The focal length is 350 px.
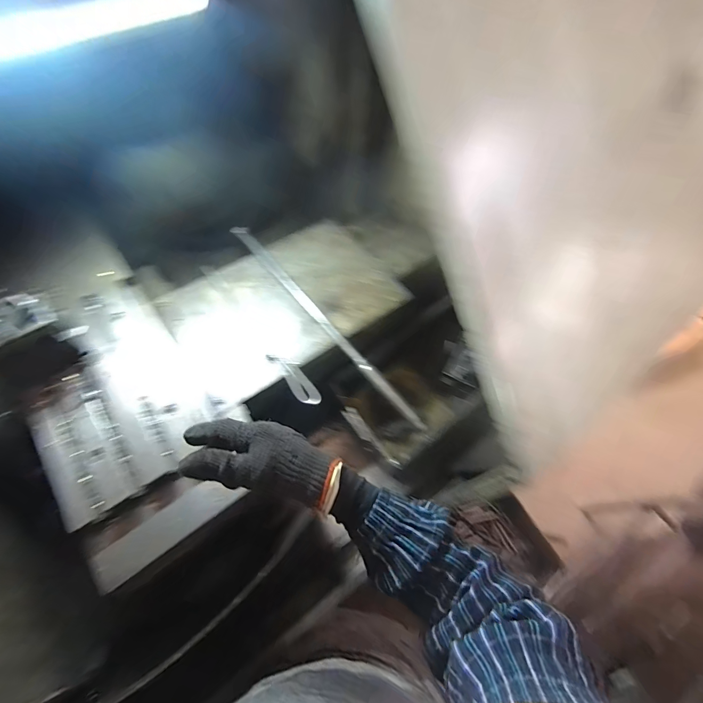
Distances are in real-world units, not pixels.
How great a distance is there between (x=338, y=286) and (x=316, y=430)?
0.331 m

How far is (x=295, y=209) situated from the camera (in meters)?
0.970

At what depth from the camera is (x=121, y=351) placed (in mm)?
554

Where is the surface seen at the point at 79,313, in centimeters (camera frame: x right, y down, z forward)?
(-45.1, -6.3, 58.3)

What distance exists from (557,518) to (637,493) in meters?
0.360

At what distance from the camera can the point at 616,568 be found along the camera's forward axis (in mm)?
1026

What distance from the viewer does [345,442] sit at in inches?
31.69

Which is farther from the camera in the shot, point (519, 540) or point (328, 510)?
point (519, 540)

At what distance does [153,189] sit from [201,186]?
0.103 metres

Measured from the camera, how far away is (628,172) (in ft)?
0.991

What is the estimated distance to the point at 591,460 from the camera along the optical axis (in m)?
1.647

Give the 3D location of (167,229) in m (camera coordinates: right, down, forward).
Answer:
(-0.408, -0.271, 0.781)

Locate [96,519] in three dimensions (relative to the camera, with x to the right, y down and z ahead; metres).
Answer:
(-0.317, 0.209, 0.438)

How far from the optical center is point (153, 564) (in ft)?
1.422

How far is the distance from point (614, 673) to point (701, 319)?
78.30 inches

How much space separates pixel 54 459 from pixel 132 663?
0.342m

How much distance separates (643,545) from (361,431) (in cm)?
107.1

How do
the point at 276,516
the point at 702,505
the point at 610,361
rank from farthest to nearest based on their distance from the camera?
the point at 610,361, the point at 702,505, the point at 276,516

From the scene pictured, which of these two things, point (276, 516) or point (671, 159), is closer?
point (671, 159)

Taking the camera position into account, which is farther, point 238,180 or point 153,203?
point 238,180

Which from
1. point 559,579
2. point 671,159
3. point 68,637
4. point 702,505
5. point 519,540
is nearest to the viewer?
point 671,159

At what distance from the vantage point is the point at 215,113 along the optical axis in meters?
0.726

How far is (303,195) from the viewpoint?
96.2 cm
